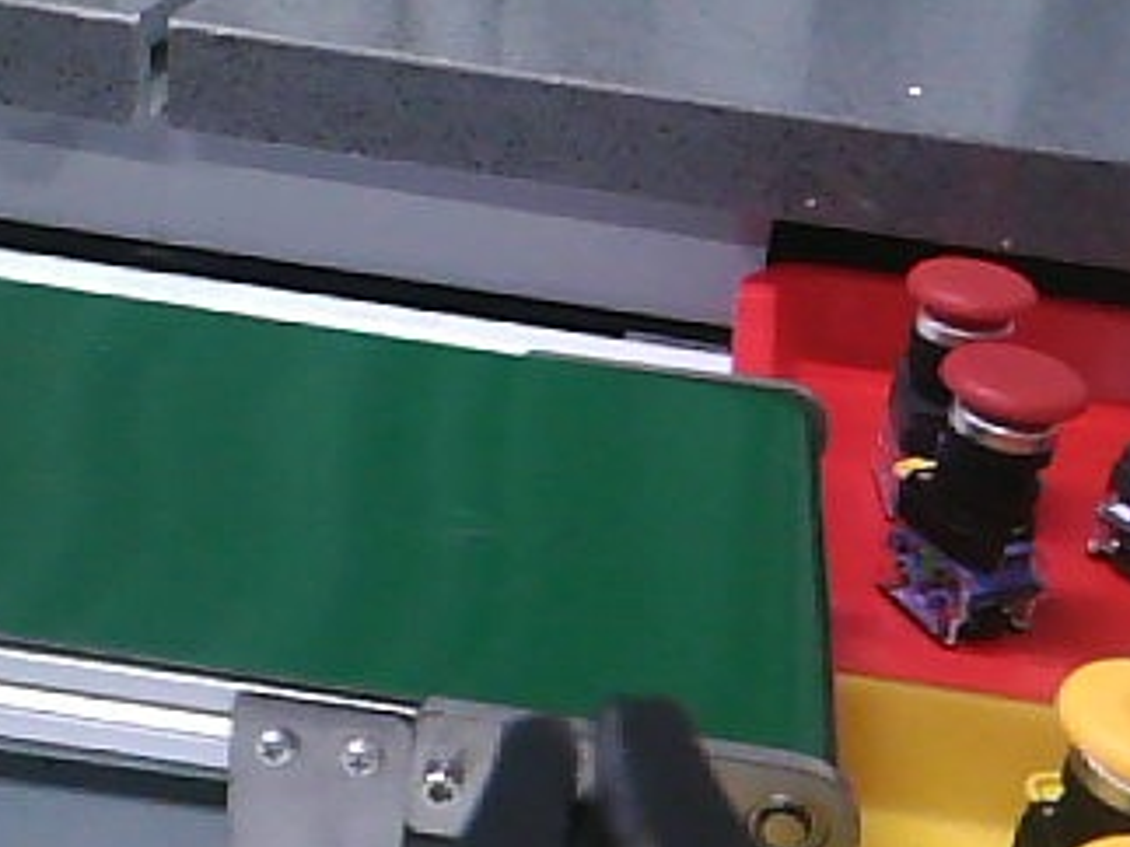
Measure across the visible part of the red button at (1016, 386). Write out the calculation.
Actual span ≈ 3.6 cm
Edge pixels: (945, 358), (1078, 412)
Apparent span = √((1078 - 945)² + (412 - 358)²) = 144 px
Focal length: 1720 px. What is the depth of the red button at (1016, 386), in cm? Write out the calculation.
Distance = focal length × actual span / apparent span = 1720 × 3.6 / 144 = 43.0 cm
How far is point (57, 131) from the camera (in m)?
0.625
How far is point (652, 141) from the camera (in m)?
0.590
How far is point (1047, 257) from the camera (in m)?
0.597
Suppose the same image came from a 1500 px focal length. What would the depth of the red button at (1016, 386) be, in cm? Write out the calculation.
Distance = focal length × actual span / apparent span = 1500 × 3.6 / 144 = 37.5 cm
